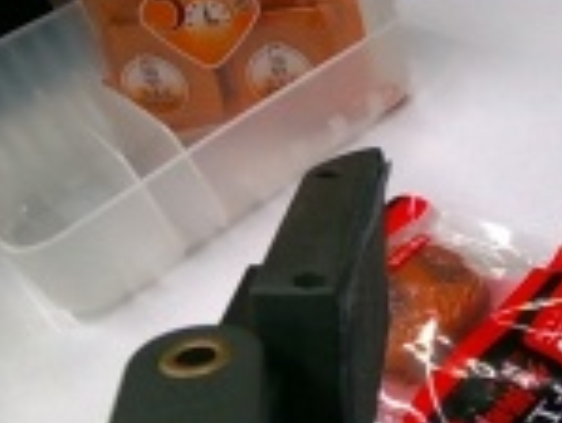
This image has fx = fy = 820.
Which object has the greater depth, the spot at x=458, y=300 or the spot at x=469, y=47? The spot at x=469, y=47
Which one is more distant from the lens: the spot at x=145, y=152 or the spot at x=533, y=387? The spot at x=145, y=152
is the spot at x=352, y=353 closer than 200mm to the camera Yes
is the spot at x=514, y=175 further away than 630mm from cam No
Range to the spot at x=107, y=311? 405mm
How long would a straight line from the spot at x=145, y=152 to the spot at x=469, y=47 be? 197mm
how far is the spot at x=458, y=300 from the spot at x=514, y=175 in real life 101mm
